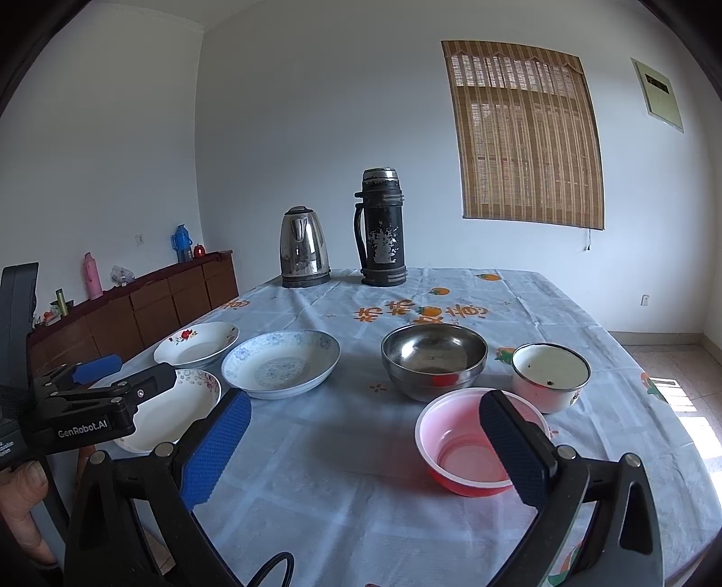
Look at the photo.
Work out which of the white enamel bowl at (548,375) and the surface at (266,174) is closer to the camera. Answer in a sentence. -> The closer one is the white enamel bowl at (548,375).
Find the depth of the wooden sideboard at (149,303). Give it in m. Round it. Tell me briefly. -> Roughly 1.6 meters from the viewpoint.
I need to know: is the steel bowl at (433,359) nearer the camera than the red plastic bowl at (465,443) is? True or false? -> false
Work out how far the surface at (276,134) is from the camera's viewpoint. Give it in m. Round it. Tell me briefly. -> Looks like 1.9 meters.
the depth at the surface at (402,491) (m)? Round it. Tell me briefly. -> Depth: 0.2 meters.
Depth to the surface at (535,334), please. Give it in m. Round it. Answer in a sentence. -> It's roughly 0.4 meters from the lens.
What is the distance between the camera and the surface at (463,235) (m)? Round it. Tell me briefly. -> Around 1.8 meters.
